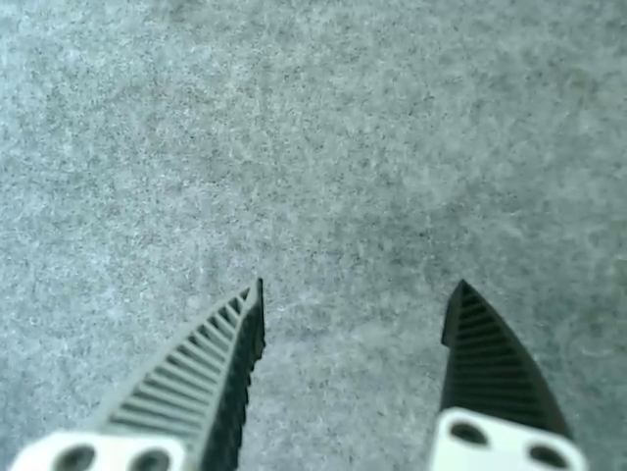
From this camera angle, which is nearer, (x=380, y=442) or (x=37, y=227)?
(x=380, y=442)

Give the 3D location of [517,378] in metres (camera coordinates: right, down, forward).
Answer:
(0.041, 0.028, 0.088)

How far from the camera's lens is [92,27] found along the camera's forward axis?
0.211 m

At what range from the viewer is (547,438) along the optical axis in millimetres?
73

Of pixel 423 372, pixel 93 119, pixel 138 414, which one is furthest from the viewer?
pixel 93 119

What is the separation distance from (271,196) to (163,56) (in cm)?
8.4

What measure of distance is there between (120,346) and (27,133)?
0.112 metres

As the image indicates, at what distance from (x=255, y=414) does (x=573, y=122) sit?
18.2 cm

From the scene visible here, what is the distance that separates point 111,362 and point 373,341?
0.120 m

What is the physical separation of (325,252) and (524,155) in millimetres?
92

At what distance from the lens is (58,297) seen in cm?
20.9

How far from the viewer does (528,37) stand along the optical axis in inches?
7.37

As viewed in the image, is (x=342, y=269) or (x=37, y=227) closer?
(x=342, y=269)

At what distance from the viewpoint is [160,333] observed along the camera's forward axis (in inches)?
7.94

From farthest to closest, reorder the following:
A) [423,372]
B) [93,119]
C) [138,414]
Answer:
[93,119]
[423,372]
[138,414]

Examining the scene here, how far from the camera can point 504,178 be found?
0.185 m

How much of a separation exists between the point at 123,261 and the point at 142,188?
1.37 inches

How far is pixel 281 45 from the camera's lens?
20.0 cm

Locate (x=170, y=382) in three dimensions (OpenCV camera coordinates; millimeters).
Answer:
(-28, 29, 88)

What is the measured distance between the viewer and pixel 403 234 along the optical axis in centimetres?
19.0

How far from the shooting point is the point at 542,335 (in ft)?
0.593

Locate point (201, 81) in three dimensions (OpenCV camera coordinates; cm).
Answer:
(-5.1, -7.1, 20.3)
